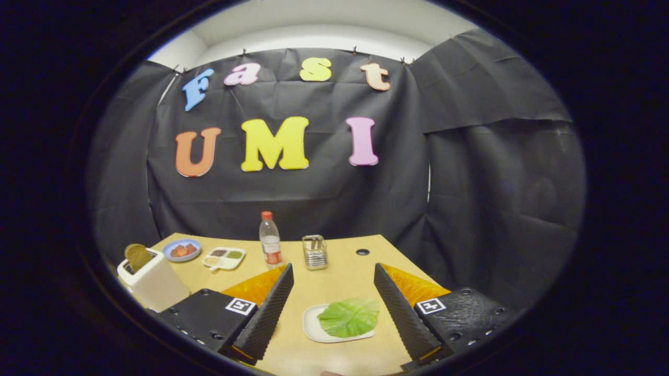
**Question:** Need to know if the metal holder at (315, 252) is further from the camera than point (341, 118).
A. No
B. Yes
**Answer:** A

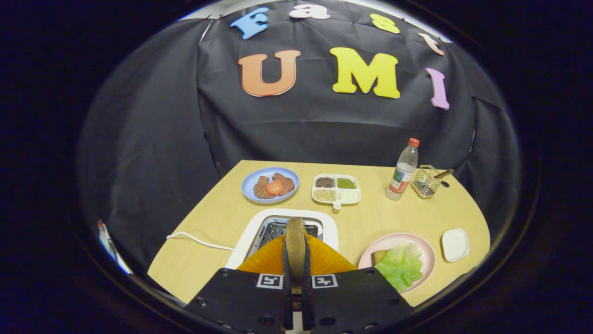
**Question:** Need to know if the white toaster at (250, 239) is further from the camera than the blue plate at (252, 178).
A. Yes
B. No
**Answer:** B

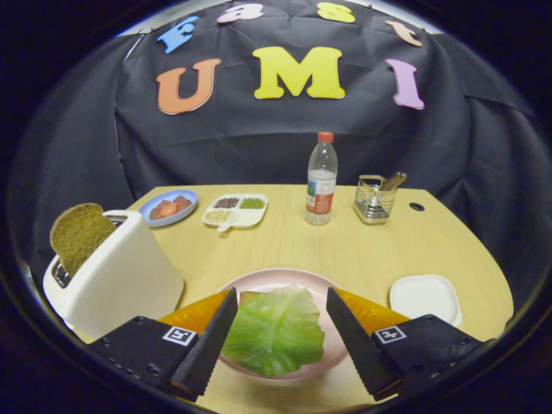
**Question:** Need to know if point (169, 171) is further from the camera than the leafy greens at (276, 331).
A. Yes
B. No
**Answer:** A

